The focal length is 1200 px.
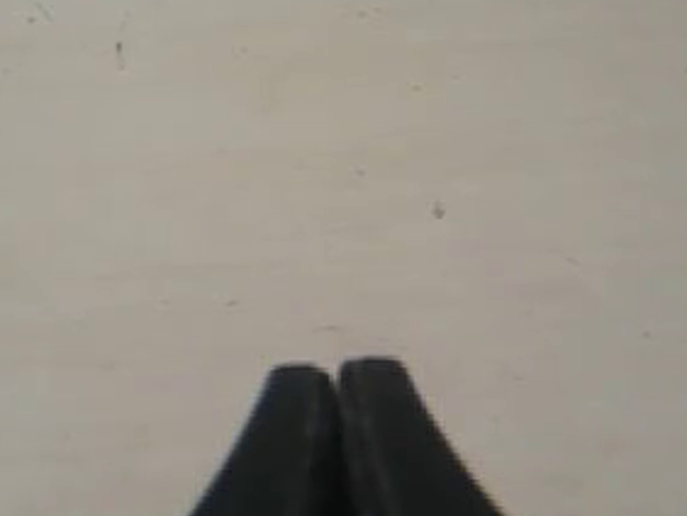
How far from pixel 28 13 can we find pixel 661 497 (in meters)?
0.368

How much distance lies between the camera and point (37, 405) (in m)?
0.358

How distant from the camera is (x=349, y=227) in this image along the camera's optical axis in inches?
16.14

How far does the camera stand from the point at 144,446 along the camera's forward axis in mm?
343

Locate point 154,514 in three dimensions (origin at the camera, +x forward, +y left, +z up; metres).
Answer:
(0.326, 0.050, -0.067)

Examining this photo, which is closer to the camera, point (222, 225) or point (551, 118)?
point (222, 225)

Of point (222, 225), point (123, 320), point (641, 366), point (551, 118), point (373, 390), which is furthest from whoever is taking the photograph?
point (551, 118)

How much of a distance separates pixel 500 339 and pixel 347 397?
25.9 centimetres

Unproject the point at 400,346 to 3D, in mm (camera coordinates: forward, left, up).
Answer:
(365, -17, -26)

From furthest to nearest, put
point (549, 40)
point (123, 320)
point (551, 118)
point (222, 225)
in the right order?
point (549, 40), point (551, 118), point (222, 225), point (123, 320)

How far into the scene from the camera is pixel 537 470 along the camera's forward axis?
0.327m

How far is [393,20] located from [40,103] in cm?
15.5

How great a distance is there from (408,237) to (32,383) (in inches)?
5.08

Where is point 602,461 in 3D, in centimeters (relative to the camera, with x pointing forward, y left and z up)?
(32.8, -6.9, -5.3)

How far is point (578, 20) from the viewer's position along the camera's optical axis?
1.659 feet

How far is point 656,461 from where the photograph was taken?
1.073ft

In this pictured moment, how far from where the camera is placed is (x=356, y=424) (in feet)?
0.339

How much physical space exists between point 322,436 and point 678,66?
0.403 metres

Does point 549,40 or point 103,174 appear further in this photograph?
point 549,40

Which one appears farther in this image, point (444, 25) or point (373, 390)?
point (444, 25)

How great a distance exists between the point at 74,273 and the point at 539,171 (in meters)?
0.165

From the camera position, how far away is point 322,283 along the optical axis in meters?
0.389

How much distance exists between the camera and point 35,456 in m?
0.343
